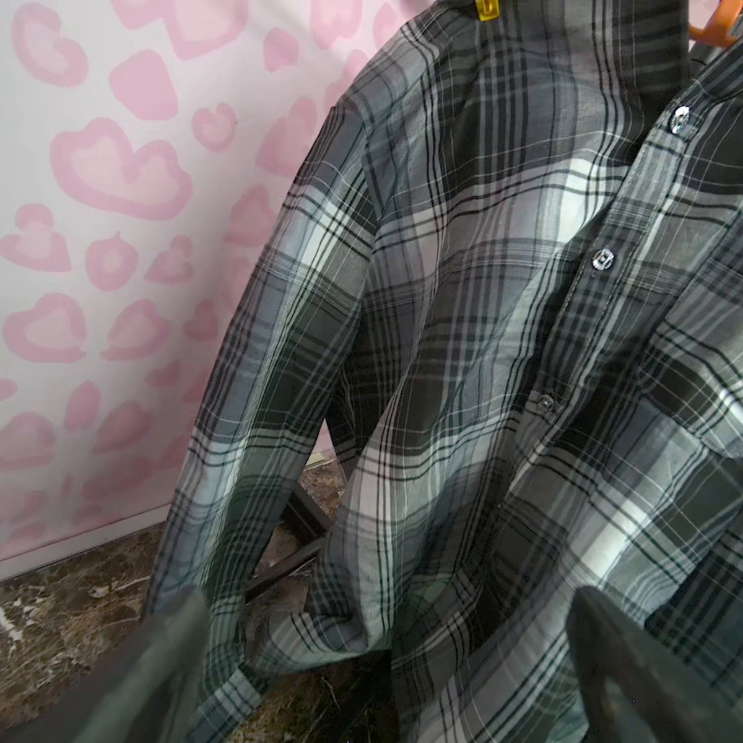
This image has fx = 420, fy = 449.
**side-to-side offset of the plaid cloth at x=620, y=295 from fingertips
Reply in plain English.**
13.2 centimeters to the right, roughly.

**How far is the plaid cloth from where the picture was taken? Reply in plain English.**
Maybe 23.4 centimeters.

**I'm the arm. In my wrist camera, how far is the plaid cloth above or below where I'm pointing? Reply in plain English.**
Target offset 1.8 centimeters up.

